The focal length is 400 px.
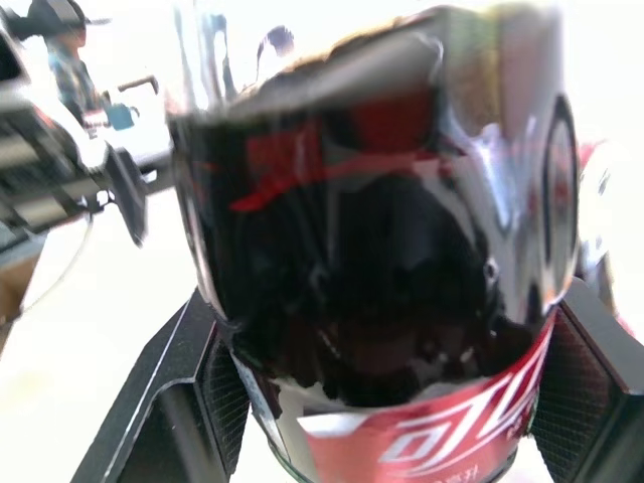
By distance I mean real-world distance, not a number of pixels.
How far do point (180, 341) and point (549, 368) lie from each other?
0.063m

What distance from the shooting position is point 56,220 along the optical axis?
178 millimetres

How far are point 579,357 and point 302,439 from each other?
4.5 centimetres

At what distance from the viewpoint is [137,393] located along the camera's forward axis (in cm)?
5.8

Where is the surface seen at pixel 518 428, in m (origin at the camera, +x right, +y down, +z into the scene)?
(0.034, 0.031, 0.066)

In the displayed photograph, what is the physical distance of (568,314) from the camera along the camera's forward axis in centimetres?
6.5

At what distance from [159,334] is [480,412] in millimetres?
52

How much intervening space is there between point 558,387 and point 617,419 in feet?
0.034

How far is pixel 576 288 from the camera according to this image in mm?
70

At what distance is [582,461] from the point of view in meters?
0.061

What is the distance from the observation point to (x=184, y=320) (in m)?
0.068

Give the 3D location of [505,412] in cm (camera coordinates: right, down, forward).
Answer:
(2.9, 2.7, 6.1)

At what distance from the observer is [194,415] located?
0.201ft

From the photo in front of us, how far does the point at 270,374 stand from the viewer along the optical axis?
59 mm

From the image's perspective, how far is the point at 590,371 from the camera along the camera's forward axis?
6.0cm

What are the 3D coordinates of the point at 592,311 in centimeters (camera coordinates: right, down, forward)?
(4.6, 1.2, 6.5)

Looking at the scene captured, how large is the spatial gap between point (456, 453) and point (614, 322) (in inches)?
1.30

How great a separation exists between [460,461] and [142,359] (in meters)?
0.053
